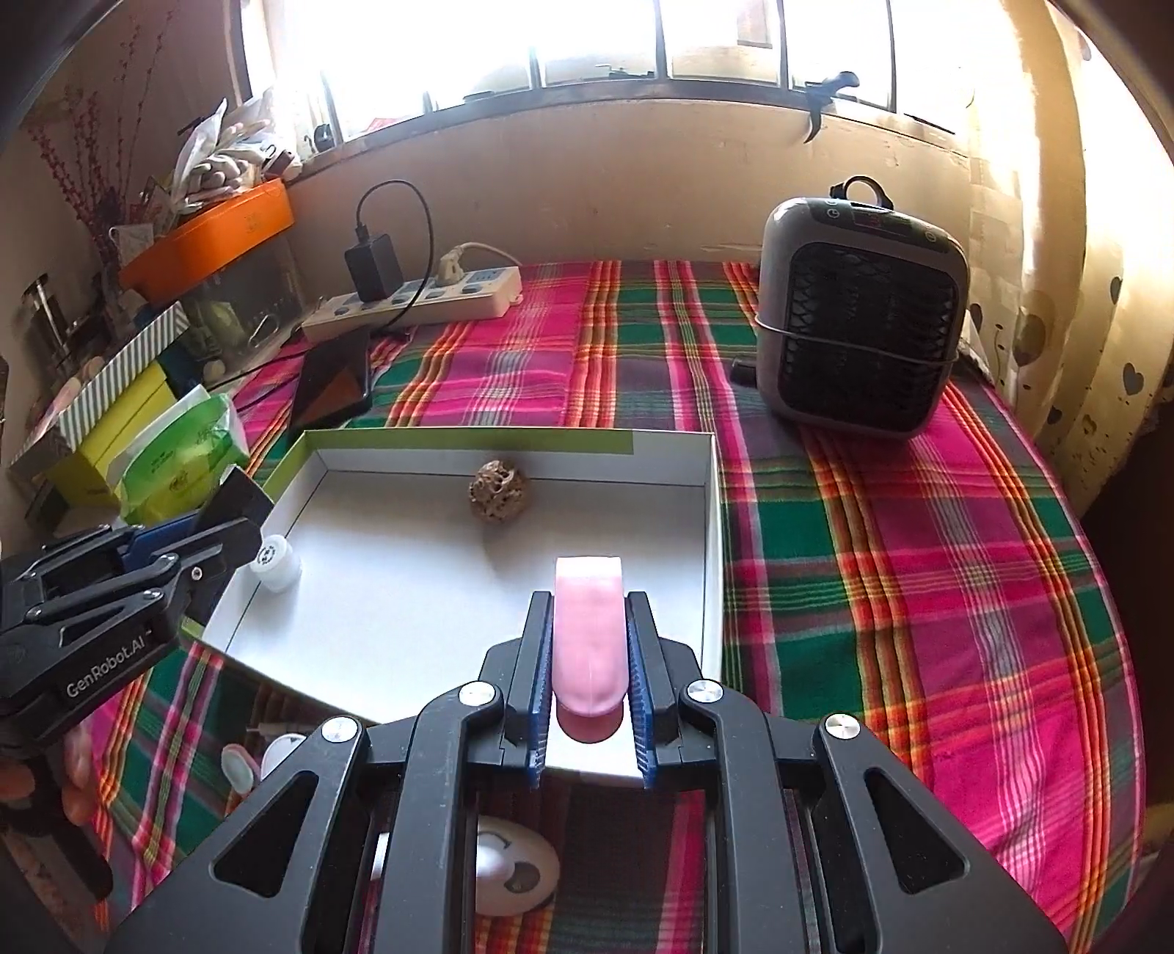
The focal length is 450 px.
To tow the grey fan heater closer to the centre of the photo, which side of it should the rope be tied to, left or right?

left

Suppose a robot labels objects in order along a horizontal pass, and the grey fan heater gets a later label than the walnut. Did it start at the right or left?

left

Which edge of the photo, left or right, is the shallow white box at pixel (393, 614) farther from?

right

